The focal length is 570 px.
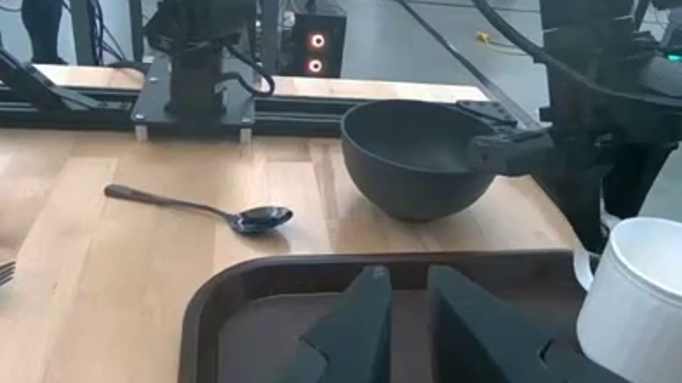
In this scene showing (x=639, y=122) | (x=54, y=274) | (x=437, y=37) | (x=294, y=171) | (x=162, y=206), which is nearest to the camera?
(x=639, y=122)

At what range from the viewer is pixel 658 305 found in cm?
31.9

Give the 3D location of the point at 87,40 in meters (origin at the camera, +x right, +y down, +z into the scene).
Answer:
(-0.790, -0.471, 1.795)

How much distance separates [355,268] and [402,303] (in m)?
0.043

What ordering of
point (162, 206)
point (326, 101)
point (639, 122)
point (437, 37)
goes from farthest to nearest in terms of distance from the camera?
1. point (437, 37)
2. point (326, 101)
3. point (162, 206)
4. point (639, 122)

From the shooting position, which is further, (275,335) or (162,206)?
(162,206)

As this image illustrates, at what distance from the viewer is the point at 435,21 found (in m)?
4.205

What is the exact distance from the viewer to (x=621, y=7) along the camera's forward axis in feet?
1.138

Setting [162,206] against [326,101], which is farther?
[326,101]

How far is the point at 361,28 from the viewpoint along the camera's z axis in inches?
154.52

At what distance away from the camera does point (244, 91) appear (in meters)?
0.636

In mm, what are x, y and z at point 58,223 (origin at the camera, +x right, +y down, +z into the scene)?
(-224, 26, 453)

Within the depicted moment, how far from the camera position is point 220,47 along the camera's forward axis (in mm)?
578

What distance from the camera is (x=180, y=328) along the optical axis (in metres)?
0.371

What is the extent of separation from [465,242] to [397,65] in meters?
3.013

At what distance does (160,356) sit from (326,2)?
253.9cm

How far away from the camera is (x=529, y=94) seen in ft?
10.358

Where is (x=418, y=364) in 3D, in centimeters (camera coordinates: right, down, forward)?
(5.0, 11.1, 35.7)

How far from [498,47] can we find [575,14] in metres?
3.724

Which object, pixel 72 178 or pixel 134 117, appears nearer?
pixel 72 178

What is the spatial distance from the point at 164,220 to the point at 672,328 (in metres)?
0.377

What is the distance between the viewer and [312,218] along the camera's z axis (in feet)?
1.625

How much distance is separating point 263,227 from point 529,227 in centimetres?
24.5
